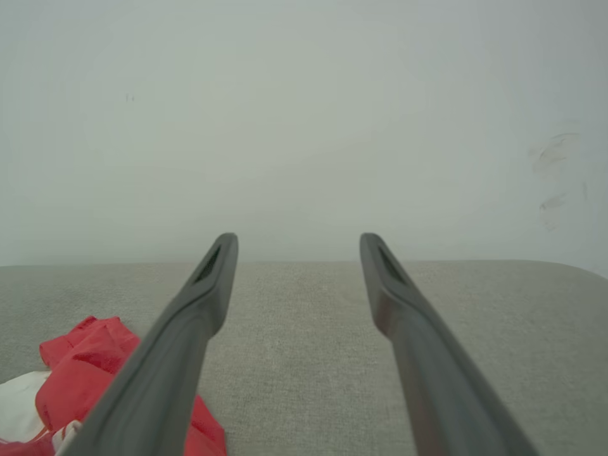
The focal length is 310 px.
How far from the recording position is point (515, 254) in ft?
1.935

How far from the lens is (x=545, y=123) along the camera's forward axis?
0.506m

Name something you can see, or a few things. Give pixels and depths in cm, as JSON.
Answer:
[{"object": "garment", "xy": [87, 354], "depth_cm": 21.4}]

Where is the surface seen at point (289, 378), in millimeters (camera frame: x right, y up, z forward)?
(-12, -125, 256)

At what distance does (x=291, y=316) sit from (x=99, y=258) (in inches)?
22.14

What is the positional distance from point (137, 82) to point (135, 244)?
32.4 cm

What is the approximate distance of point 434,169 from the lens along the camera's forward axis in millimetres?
546

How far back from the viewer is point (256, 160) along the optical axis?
1.849 ft

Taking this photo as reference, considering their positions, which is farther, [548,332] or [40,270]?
[40,270]

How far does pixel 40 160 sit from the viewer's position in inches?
23.54

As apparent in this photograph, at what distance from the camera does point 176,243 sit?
0.640 meters

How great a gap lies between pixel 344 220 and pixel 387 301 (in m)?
0.515

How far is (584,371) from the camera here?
0.821 feet

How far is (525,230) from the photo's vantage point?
0.573m

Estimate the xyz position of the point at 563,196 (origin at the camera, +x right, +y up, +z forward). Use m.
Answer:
(0.459, 0.057, 0.545)

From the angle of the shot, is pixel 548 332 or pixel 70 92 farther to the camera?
pixel 70 92

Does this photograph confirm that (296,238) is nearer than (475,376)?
No

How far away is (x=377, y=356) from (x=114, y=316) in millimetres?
289
